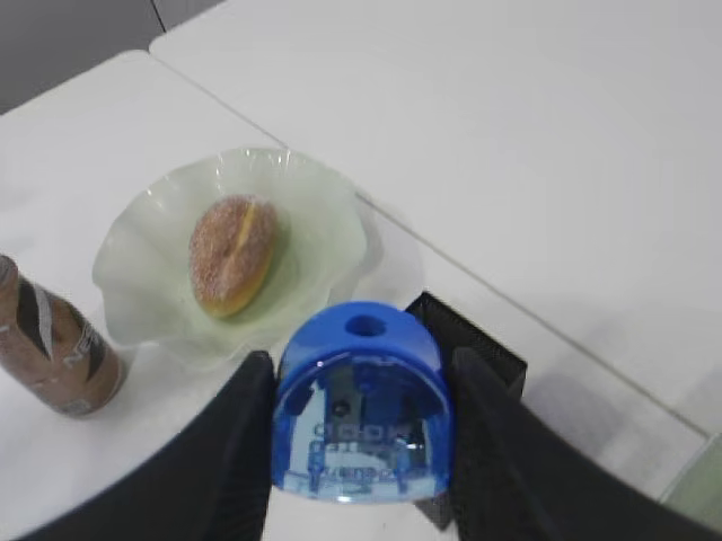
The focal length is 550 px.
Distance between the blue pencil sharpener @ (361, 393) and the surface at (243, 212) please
0.363 m
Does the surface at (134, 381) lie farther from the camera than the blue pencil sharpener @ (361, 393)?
yes
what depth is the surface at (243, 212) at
0.450 m
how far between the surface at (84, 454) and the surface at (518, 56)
0.585 m
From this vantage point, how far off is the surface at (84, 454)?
0.402 m
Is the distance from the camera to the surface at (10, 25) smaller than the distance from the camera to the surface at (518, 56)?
no
